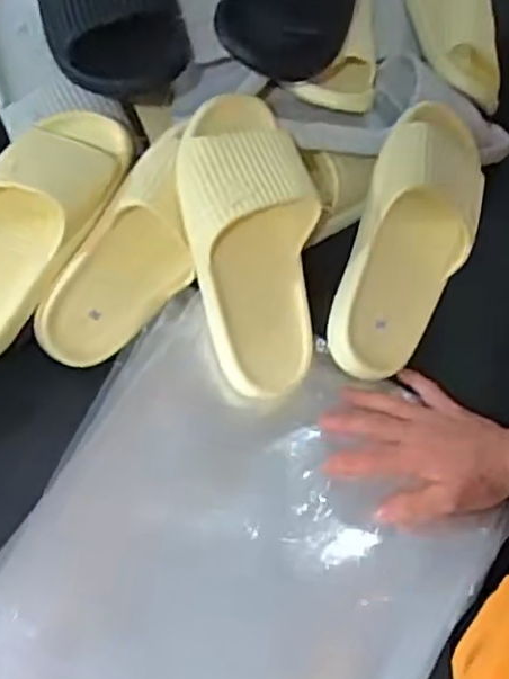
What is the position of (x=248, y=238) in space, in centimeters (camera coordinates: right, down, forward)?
(-0.5, -8.4, 59.8)

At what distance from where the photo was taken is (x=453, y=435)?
55.7 cm

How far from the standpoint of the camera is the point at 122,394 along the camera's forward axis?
1.877 ft

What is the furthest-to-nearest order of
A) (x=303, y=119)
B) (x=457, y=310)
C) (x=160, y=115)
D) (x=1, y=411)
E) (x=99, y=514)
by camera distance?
(x=457, y=310) → (x=160, y=115) → (x=303, y=119) → (x=1, y=411) → (x=99, y=514)

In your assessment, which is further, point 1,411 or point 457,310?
point 457,310

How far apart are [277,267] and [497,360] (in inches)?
18.71

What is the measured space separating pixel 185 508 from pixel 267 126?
32.7 centimetres

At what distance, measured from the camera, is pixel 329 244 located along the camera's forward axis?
0.697 m

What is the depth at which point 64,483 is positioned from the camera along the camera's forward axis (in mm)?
529

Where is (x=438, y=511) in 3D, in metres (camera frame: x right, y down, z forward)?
(0.137, 0.128, 0.546)

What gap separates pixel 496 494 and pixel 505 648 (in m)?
0.262

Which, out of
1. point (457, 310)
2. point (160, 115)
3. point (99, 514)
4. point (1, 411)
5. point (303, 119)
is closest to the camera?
point (99, 514)

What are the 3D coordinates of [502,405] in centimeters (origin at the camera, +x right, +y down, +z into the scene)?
(34.4, 9.2, 101.5)

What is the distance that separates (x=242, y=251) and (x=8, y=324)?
0.670ft

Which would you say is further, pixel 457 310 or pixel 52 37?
pixel 457 310

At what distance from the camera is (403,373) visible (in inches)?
24.15

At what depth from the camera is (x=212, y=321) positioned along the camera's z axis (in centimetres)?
59.7

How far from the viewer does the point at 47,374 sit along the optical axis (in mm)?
616

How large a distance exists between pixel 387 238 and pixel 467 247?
0.242 ft

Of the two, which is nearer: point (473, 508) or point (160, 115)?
point (473, 508)

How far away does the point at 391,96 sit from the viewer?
0.672 m

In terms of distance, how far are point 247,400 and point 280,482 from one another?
72 millimetres

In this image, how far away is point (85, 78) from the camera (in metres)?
0.657
